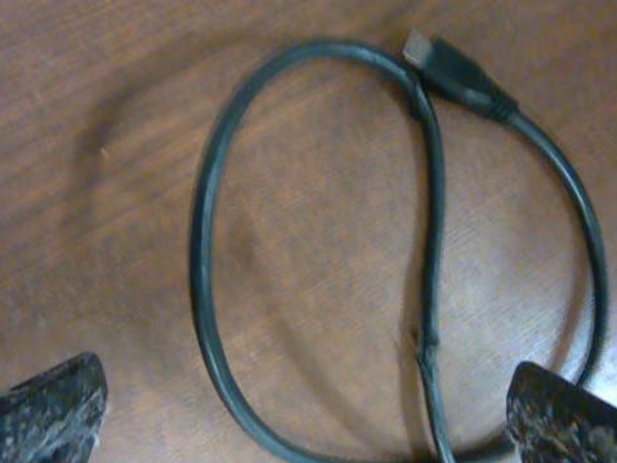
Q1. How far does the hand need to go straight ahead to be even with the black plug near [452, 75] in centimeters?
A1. 8.2

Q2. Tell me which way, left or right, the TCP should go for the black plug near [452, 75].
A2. right

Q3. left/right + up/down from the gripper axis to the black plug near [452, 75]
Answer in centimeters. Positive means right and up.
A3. [4.8, 5.8]

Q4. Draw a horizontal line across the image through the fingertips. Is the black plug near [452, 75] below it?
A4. no

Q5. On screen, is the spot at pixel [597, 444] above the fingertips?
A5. no

